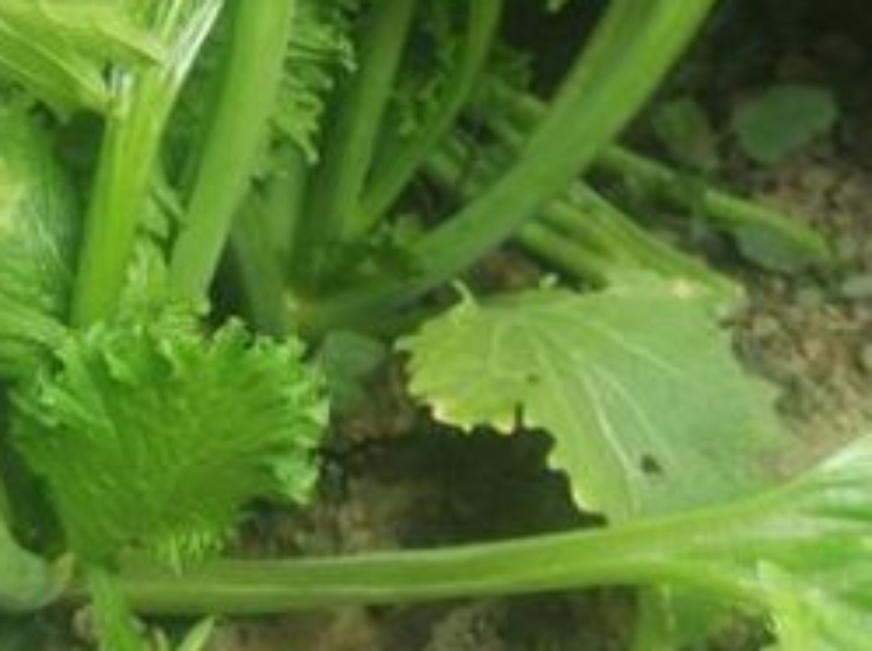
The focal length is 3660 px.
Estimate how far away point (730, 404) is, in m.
0.768
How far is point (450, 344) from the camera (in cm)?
77.2
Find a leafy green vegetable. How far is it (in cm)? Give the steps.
Position in the image: (607, 390)
Endpoints: (414, 334), (782, 446)
Size in pixels = sqrt((782 - 414)^2 + (446 - 334)^2) = 385 px
True size ≈ 8.0 cm
Depth = focal length * true size / size in pixels = 3660 * 8.0 / 385 = 76.1 cm
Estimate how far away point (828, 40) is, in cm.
92.6
